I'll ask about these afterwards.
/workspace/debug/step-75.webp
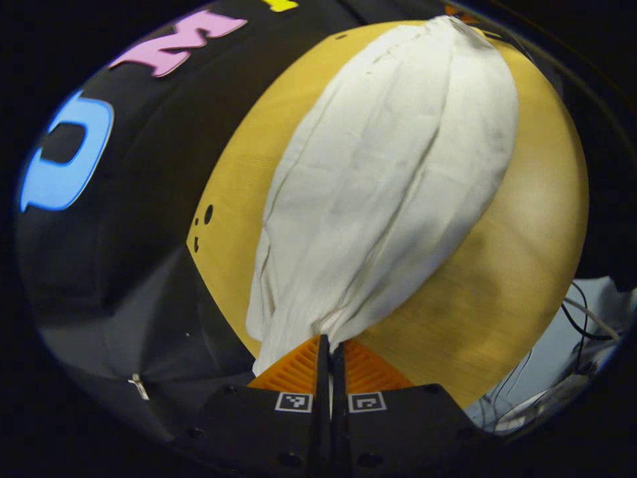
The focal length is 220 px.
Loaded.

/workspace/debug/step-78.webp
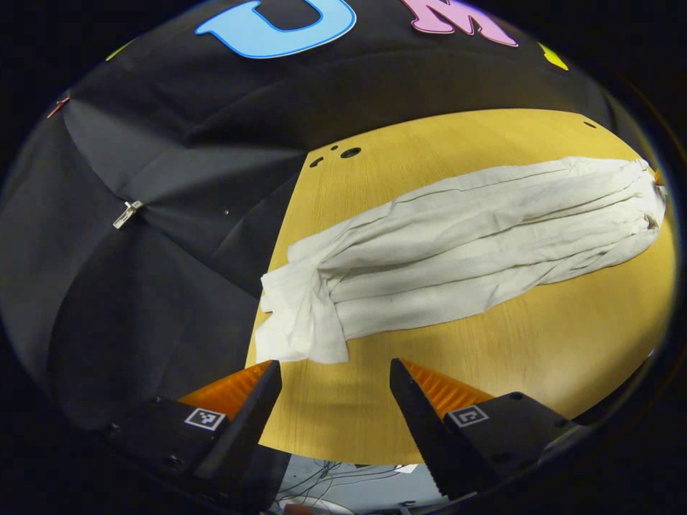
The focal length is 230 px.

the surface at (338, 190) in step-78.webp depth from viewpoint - 41cm
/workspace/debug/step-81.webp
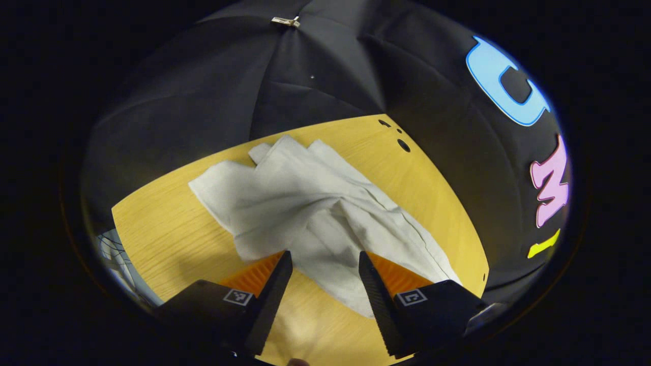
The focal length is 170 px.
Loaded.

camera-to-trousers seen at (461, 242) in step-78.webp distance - 21cm
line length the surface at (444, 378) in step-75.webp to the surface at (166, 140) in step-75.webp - 70cm
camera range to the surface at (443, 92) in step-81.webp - 31cm
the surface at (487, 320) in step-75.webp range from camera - 11cm
